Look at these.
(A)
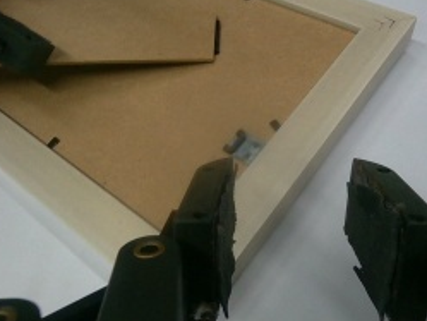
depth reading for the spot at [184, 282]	6.7 centimeters.
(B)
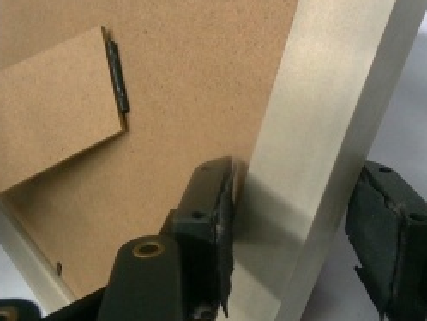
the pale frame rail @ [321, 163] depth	8.1 centimeters.
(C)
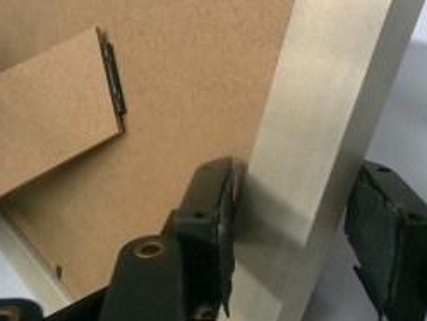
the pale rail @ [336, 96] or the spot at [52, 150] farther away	The spot at [52, 150].
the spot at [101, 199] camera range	18.3 centimeters.
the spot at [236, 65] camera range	10.7 centimeters.
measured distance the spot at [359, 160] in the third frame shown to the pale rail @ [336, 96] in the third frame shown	1.8 centimeters.
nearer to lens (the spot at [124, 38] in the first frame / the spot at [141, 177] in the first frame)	The spot at [141, 177] in the first frame.
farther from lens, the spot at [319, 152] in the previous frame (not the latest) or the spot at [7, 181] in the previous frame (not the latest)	The spot at [7, 181] in the previous frame (not the latest).
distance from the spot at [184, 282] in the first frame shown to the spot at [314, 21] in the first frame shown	20.2 centimeters.
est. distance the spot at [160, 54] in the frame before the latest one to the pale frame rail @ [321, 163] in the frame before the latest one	8.6 centimeters.
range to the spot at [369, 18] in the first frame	21.1 centimeters.
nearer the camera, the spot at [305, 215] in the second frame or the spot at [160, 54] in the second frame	The spot at [305, 215] in the second frame.
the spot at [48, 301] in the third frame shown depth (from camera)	21.2 centimeters.
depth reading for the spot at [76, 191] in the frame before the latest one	19.8 centimeters.
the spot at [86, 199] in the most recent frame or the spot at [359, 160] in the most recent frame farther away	The spot at [86, 199] in the most recent frame.
